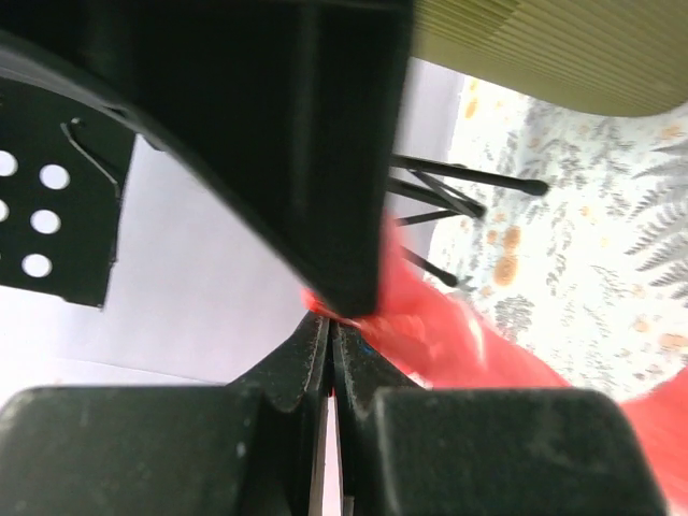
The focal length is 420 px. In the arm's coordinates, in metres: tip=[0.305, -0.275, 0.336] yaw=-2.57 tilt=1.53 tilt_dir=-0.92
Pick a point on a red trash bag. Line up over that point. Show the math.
Red trash bag: at (428, 332)
Spot straight below the gripper: (421, 332)
Error right in the picture ≈ -0.004 m
Error up in the picture ≈ 0.003 m
Picture right, in the arm's axes = (cos(yaw), sin(yaw)) = (cos(-2.57), sin(-2.57)) = (-0.841, -0.541)
Picture up, in the arm's axes = (-sin(yaw), cos(yaw)) = (0.541, -0.841)
Move = error right × picture right + error up × picture up = -0.004 × (-0.841, -0.541) + 0.003 × (0.541, -0.841) = (0.005, 0.000) m
Target = tip + move = (0.305, -0.275) + (0.005, 0.000) = (0.310, -0.275) m
Length of the move = √(0.005² + 0.000²) = 0.005 m
Lined up to begin with (within 0.02 m)? 0.005 < 0.02, so yes
